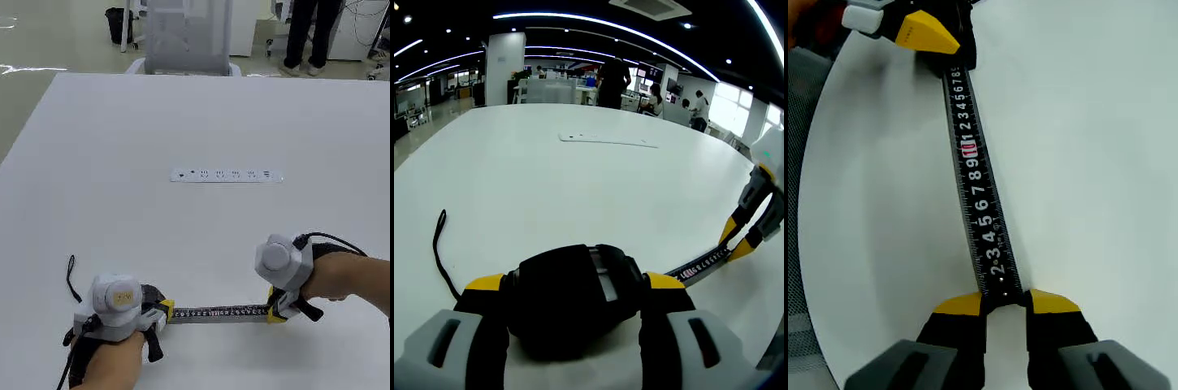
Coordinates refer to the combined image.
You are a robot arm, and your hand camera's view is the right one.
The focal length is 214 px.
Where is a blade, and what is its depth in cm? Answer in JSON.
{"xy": [979, 184], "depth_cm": 12.6}
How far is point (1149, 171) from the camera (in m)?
0.140
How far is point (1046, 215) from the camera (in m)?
0.135
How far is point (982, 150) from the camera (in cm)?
13.3
